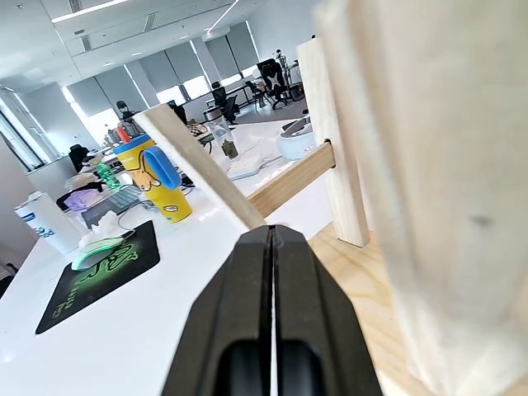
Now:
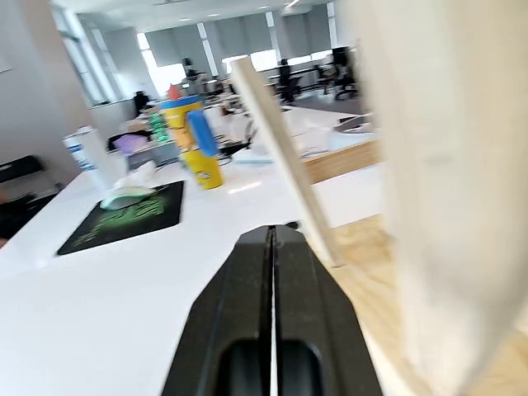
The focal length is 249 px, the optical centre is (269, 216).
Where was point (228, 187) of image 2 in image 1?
[197, 214]
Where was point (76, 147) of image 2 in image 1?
[29, 215]
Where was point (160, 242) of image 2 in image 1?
[146, 286]
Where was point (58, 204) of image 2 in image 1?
[23, 280]
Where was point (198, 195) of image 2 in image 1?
[169, 230]
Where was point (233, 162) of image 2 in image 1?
[196, 189]
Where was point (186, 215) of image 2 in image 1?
[163, 253]
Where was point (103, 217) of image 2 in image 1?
[77, 279]
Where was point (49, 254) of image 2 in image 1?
[28, 336]
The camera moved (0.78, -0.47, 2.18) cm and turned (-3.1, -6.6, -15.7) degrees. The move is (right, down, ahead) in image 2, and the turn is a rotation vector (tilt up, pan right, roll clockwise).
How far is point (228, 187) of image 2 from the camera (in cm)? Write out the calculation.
In image 1: (197, 214)
Lens distortion: small
Corrected for the turn = (197, 214) rotated by (3.1, 6.6, 15.7) degrees = (232, 186)
Parallax in x = 232 - 228 = 4 px, too small to triangulate
Depth by eye ≈ 61.9 cm
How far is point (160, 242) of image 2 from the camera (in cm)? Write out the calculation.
In image 1: (146, 286)
Lens distortion: small
Corrected for the turn = (146, 286) rotated by (3.1, 6.6, 15.7) degrees = (169, 239)
Parallax in x = 169 - 160 = 9 px, too small to triangulate
Depth by eye ≈ 44.5 cm
